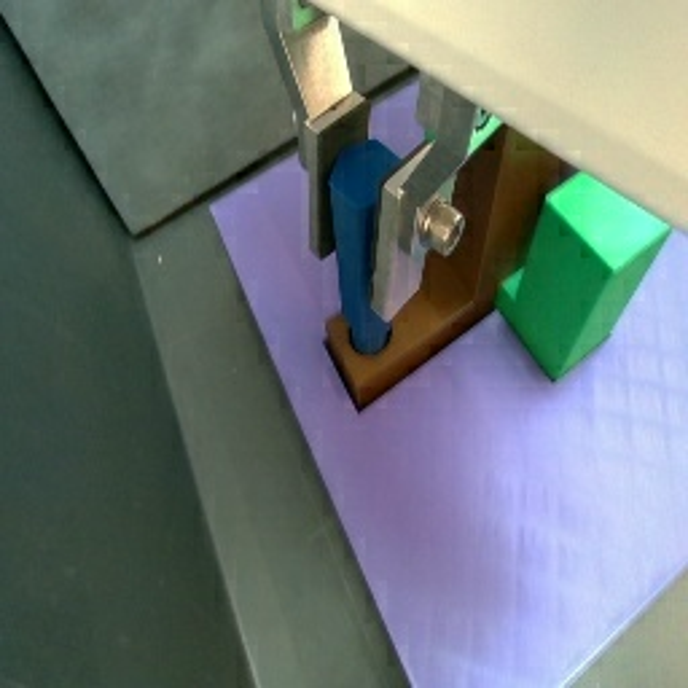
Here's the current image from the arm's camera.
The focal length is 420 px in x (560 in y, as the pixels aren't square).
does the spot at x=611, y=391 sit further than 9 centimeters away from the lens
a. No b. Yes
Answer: b
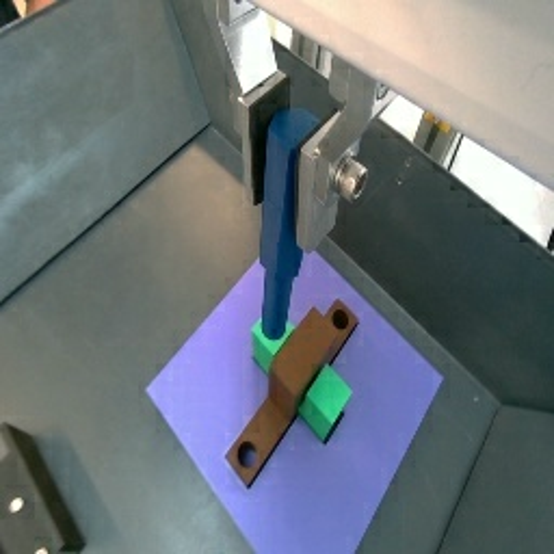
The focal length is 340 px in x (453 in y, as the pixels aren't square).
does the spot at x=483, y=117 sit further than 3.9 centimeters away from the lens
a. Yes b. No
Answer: a
